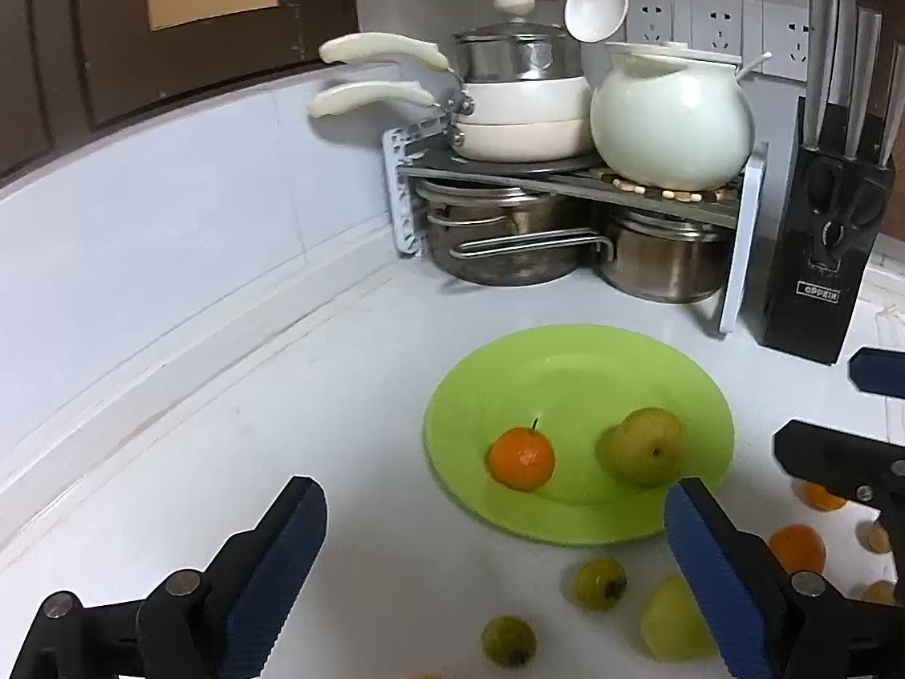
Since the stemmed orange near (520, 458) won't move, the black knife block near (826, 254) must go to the left in the image to meet it.
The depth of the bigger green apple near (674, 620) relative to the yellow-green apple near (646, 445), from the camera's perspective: closer.
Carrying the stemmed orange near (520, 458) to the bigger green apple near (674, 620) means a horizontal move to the right in the frame.
